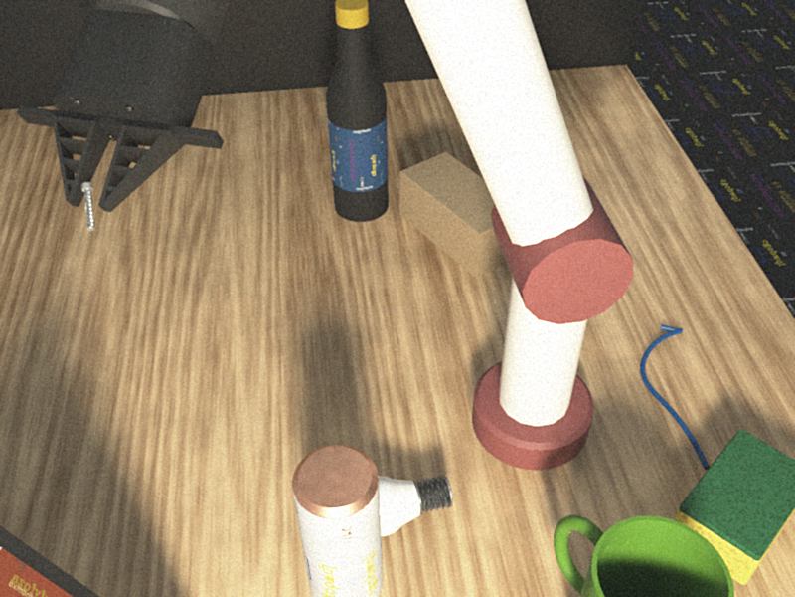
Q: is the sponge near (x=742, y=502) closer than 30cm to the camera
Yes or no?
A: No.
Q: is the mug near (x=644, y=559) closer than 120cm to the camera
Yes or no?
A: Yes.
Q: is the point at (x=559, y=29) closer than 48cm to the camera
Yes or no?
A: No.
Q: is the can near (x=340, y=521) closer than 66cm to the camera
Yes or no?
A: Yes.
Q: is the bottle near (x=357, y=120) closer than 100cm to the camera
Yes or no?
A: Yes.
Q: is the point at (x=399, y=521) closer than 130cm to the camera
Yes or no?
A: Yes.
